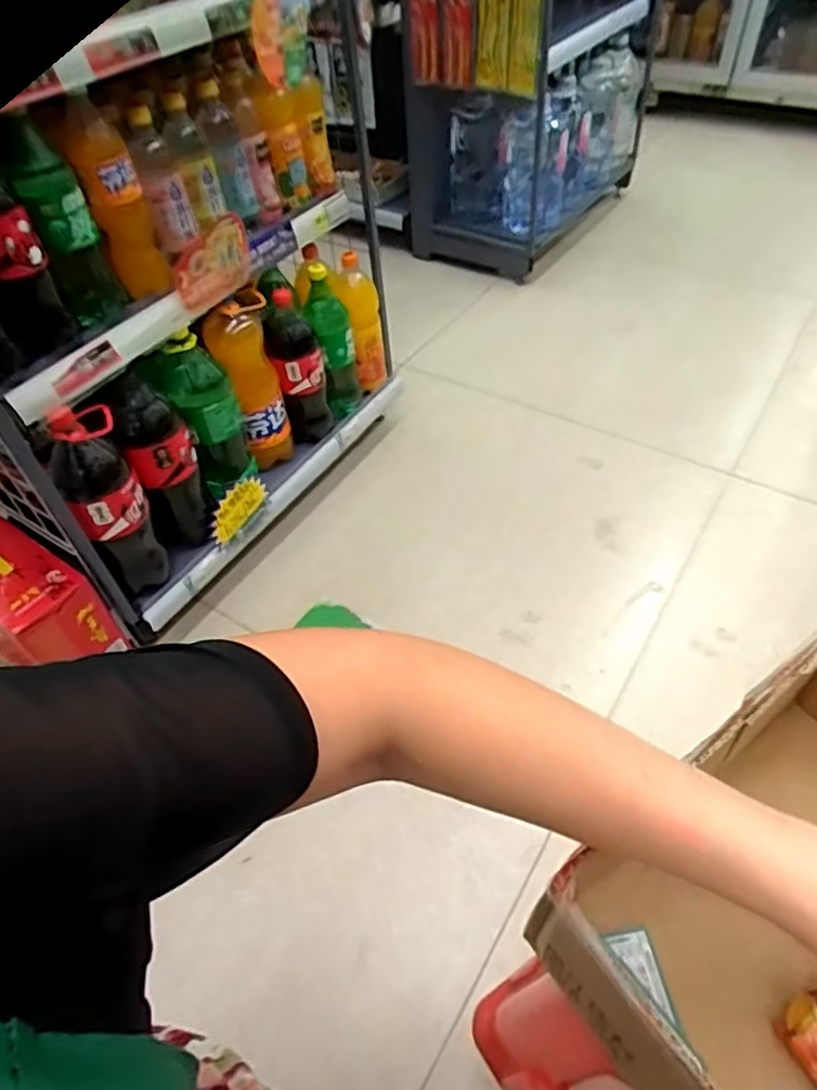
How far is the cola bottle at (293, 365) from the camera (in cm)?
123.3
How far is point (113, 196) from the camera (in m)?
0.863
